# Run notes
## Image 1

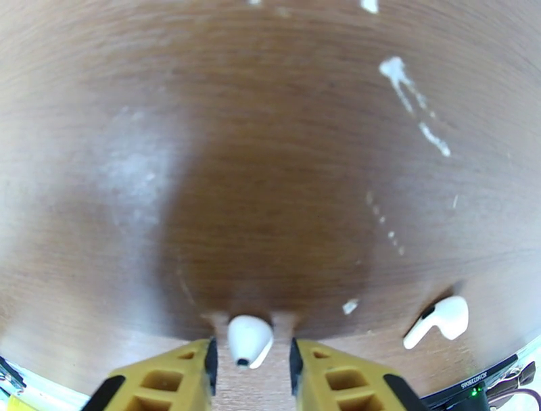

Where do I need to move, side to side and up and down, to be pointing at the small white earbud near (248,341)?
left: 0.2 inches, up: 0.5 inches

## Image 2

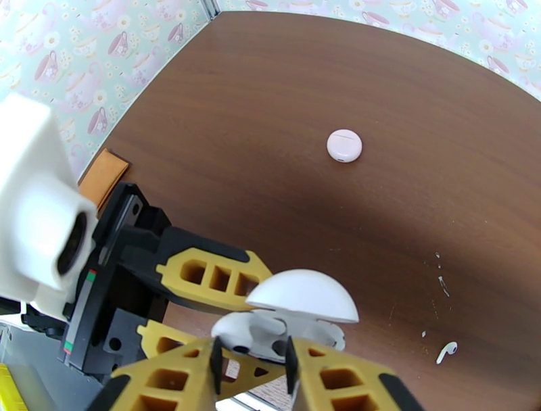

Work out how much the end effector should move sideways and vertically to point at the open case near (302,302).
right: 0.6 inches, up: 0.2 inches

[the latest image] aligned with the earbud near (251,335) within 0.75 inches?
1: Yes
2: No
1

